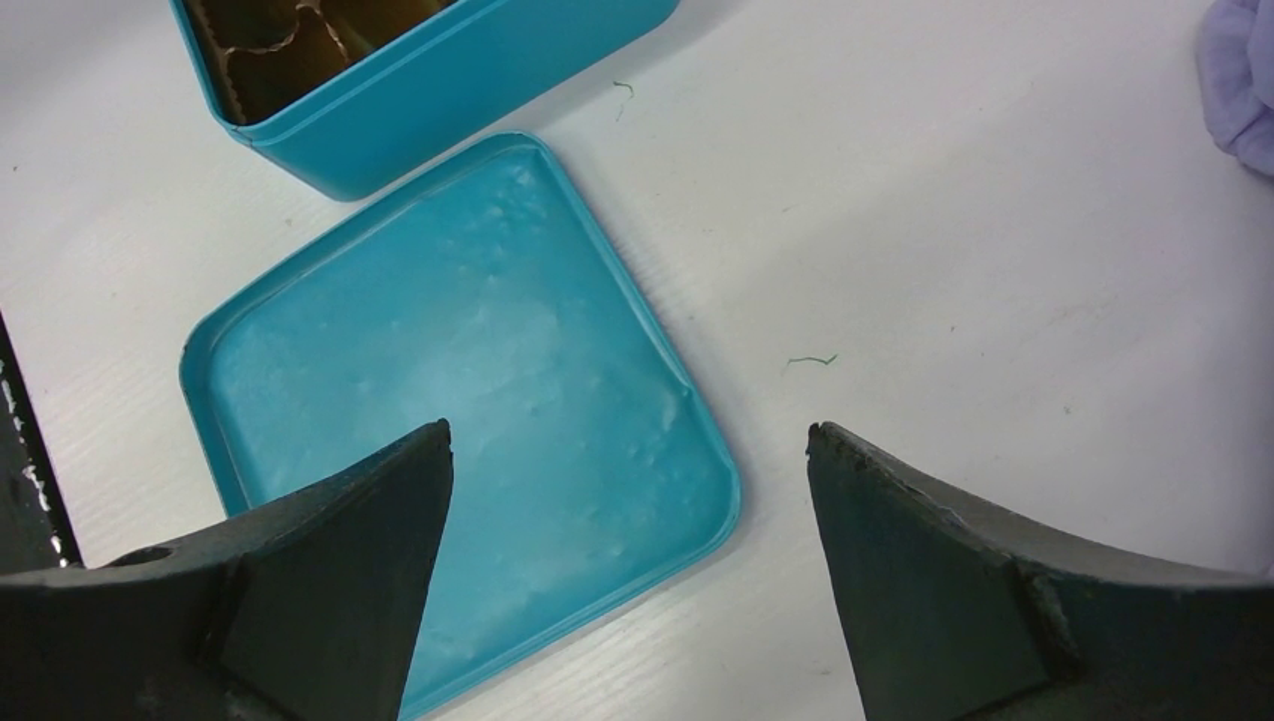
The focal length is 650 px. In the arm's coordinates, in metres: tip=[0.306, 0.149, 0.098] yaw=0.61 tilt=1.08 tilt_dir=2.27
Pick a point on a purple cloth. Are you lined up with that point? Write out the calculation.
Purple cloth: at (1235, 38)
Spot straight below the gripper: (671, 453)
Gap right in the picture ≈ 0.190 m
Gap up in the picture ≈ 0.133 m
Picture right, in the arm's axes = (cos(yaw), sin(yaw)) = (cos(0.61), sin(0.61)) = (0.820, 0.573)
Picture up, in the arm's axes = (-sin(yaw), cos(yaw)) = (-0.573, 0.820)
Move = gap right × picture right + gap up × picture up = 0.190 × (0.820, 0.573) + 0.133 × (-0.573, 0.820) = (0.080, 0.218) m
Target = tip + move = (0.306, 0.149) + (0.080, 0.218) = (0.386, 0.367) m
Length of the move = √(0.080² + 0.218²) = 0.232 m
Lined up (within 0.02 m)? 0.232 ≥ 0.02, so no
